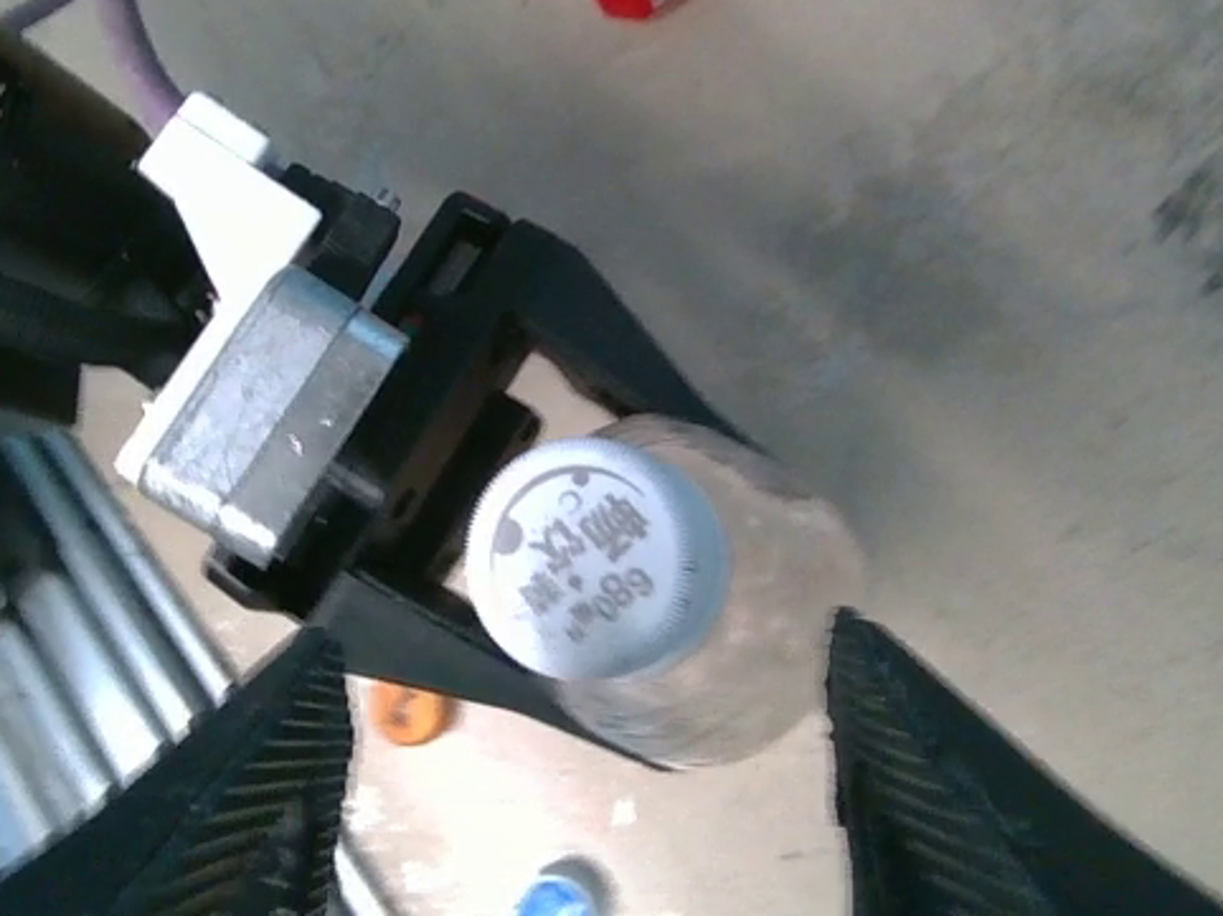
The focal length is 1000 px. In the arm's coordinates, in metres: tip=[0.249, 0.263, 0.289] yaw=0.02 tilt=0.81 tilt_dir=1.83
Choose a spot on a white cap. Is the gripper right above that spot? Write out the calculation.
White cap: at (597, 564)
Spot straight below the gripper: (639, 669)
Error right in the image ≈ -0.004 m
Error up in the image ≈ 0.013 m
Image right, in the arm's axes = (cos(yaw), sin(yaw)) = (cos(0.02), sin(0.02)) = (1.000, 0.020)
Image up, in the arm's axes = (-sin(yaw), cos(yaw)) = (-0.020, 1.000)
Move = error right * image right + error up * image up = -0.004 * (1.000, 0.020) + 0.013 * (-0.020, 1.000) = (-0.004, 0.013) m
New position = tip + move = (0.249, 0.263) + (-0.004, 0.013) = (0.245, 0.276) m
Length of the move = sqrt((-0.004)^2 + 0.013^2) = 0.014 m
Lined up (within 0.02 m)? 0.014 < 0.02, so yes
